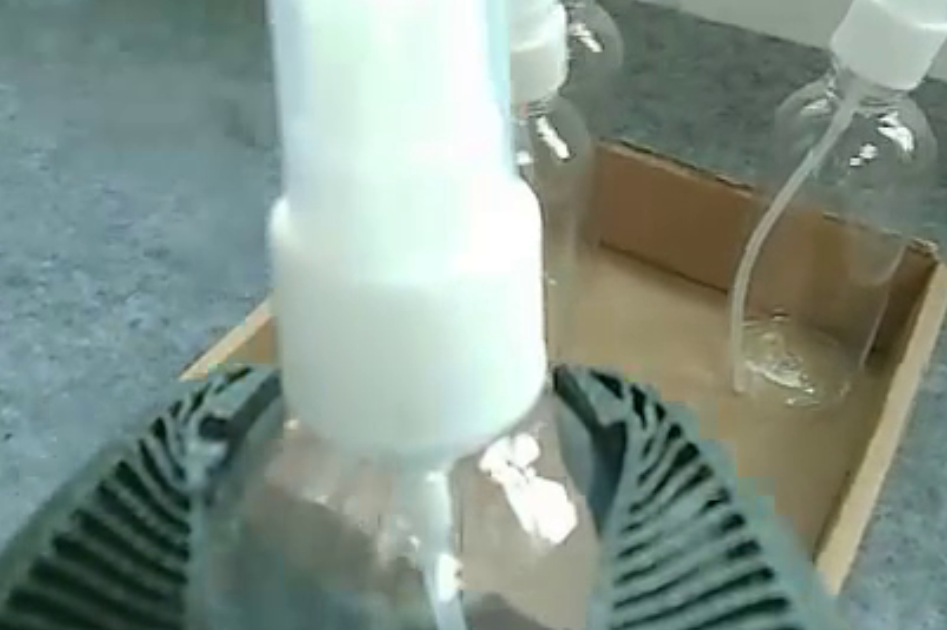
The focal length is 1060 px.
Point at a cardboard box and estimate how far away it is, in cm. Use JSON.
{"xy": [674, 222], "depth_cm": 34.0}
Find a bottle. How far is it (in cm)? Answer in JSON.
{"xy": [851, 140], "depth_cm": 26.3}
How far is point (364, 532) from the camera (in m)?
0.10
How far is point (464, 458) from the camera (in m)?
0.10
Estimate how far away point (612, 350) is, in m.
0.32
